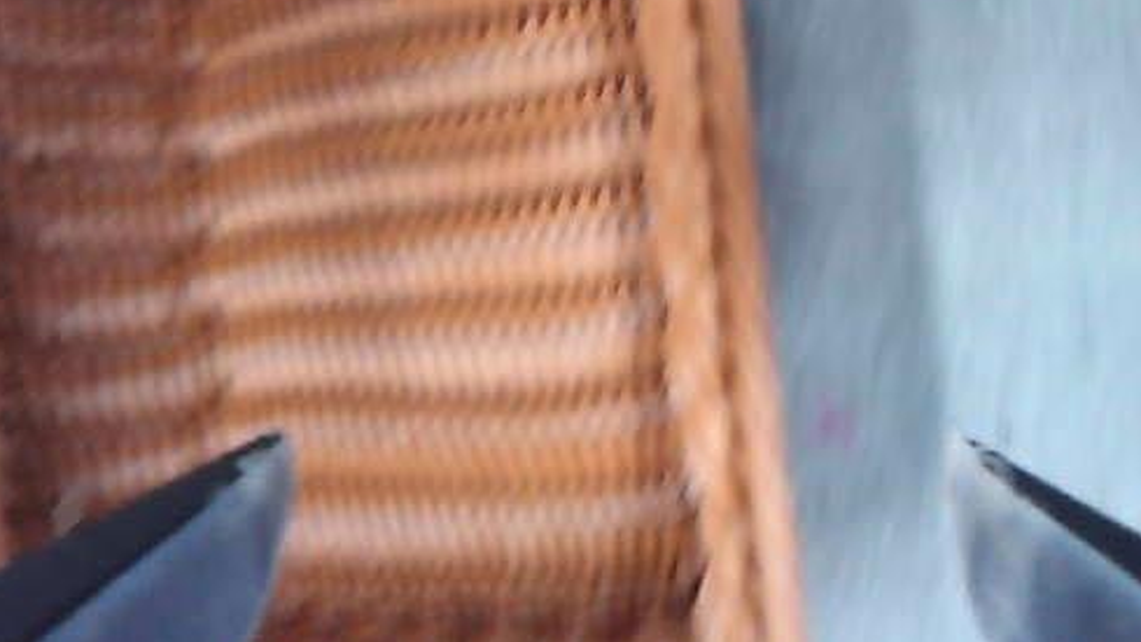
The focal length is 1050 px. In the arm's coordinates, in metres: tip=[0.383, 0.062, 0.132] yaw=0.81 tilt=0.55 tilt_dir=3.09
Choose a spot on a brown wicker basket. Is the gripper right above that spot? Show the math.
Brown wicker basket: pixel (337, 17)
Where the gripper would land: (753, 416)
Offset right in the picture ≈ -0.118 m
Offset up in the picture ≈ 0.091 m
Picture right, in the arm's axes = (cos(yaw), sin(yaw)) = (cos(0.81), sin(0.81)) = (0.689, 0.724)
Picture up, in the arm's axes = (-sin(yaw), cos(yaw)) = (-0.724, 0.689)
Move = offset right × picture right + offset up × picture up = -0.118 × (0.689, 0.724) + 0.091 × (-0.724, 0.689) = (-0.147, -0.023) m
Goal = tip + move = (0.383, 0.062) + (-0.147, -0.023) = (0.236, 0.039) m
Distance to move = √((-0.147)² + (-0.023)²) = 0.149 m
Lined up (within 0.02 m)? 0.149 ≥ 0.02, so no
